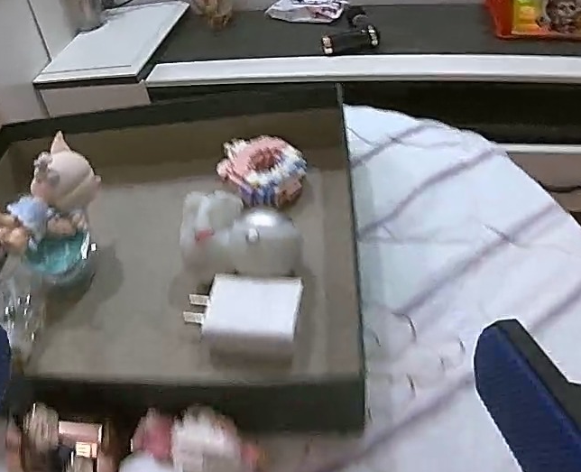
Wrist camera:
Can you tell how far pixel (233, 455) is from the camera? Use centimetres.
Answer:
around 22.3 cm
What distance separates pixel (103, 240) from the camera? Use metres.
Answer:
around 0.372 m
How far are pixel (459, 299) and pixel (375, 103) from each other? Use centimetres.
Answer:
around 87.8 cm
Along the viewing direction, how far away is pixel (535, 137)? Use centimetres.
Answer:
around 108.3 cm
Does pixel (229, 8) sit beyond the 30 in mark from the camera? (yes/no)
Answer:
yes
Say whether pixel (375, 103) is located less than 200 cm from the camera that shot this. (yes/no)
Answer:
yes
